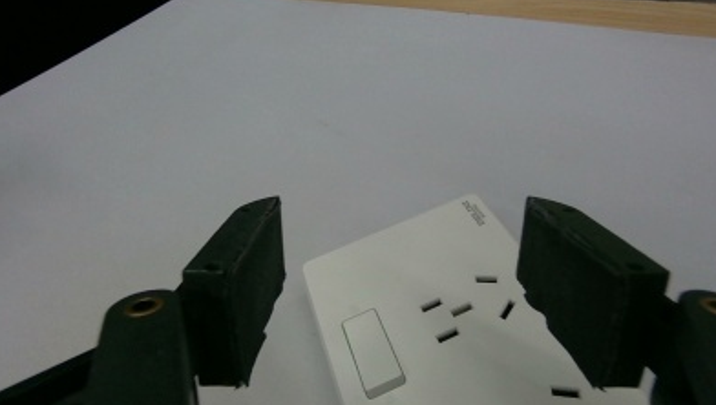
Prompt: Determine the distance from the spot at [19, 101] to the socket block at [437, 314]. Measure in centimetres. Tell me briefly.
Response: I'd say 48.0cm.

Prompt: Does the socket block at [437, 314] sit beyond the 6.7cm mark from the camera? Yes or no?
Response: Yes.

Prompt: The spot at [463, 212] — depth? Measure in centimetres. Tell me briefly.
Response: Estimated at 17.2cm.

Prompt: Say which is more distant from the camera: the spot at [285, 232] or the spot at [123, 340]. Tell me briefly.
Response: I think the spot at [285, 232].

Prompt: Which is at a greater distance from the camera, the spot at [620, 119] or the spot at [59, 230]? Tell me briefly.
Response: The spot at [59, 230] is farther.

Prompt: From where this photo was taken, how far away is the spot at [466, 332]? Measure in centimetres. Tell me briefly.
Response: Depth: 13.7cm.

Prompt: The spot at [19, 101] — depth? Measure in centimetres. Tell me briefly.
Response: It's about 40.7cm away.

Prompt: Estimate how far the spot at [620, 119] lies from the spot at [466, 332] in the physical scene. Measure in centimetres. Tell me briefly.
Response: Just about 16.9cm.

